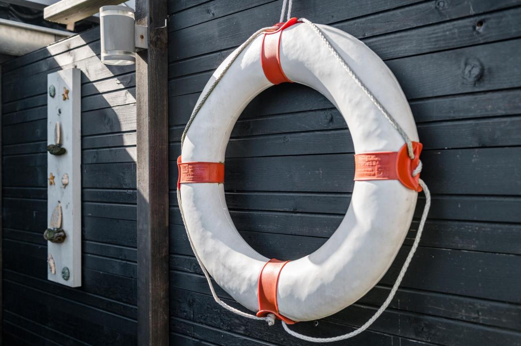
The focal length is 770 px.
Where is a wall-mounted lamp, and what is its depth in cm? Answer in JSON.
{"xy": [120, 35], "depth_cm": 224.2}
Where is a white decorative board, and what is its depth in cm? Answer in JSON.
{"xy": [64, 178], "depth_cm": 269.5}
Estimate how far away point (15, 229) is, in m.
3.07
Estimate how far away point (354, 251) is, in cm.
170.5
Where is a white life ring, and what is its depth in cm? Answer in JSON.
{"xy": [369, 197], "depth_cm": 169.3}
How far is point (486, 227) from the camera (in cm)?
166.7
